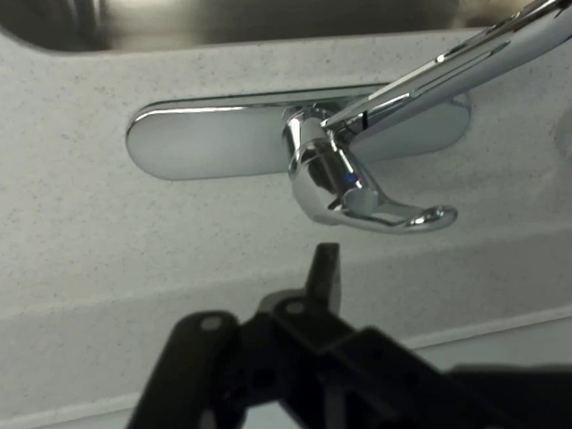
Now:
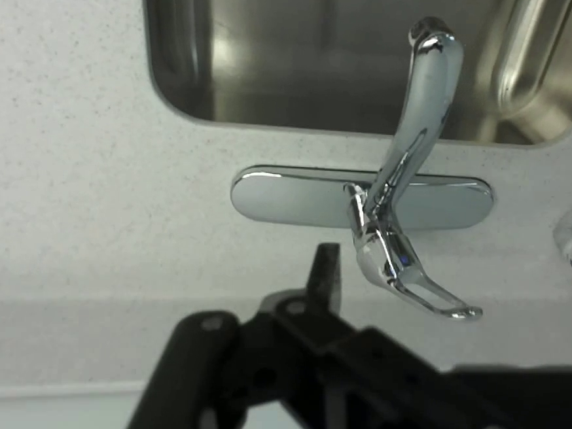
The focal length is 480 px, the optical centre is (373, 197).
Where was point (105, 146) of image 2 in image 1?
out of view
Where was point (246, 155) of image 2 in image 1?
[133, 92]
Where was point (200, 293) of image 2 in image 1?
[133, 290]
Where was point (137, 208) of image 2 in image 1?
[14, 189]
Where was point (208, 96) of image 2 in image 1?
[95, 45]
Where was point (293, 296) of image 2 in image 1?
on the gripper
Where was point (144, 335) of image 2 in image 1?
[61, 350]
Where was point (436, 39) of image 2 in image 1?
out of view
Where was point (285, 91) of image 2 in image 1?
[199, 32]
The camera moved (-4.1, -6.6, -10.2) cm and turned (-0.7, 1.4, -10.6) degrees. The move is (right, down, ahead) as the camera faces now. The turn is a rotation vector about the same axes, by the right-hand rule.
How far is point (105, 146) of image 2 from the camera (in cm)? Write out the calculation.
In image 1: out of view, so can't triangulate
Estimated depth ≈ 39.1 cm
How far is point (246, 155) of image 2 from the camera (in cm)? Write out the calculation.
In image 1: (133, 92)
Lens distortion: small
With the camera's turn undone = (133, 92) rotated by (0.7, -1.4, 10.6) degrees = (142, 40)
Disparity in y = 40 − 155 = -115 px
Pixels from centre = 40 − 197 = -157 px
Depth = (focal length × move down − pixels from centre × move ahead) ÷ disparity = (480 × (-6.6) − (-157) × (-10.2)) ÷ (-115) = (-3168 − 1601.4) ÷ (-115) = -4769.4 ÷ (-115) = 41.5 cm
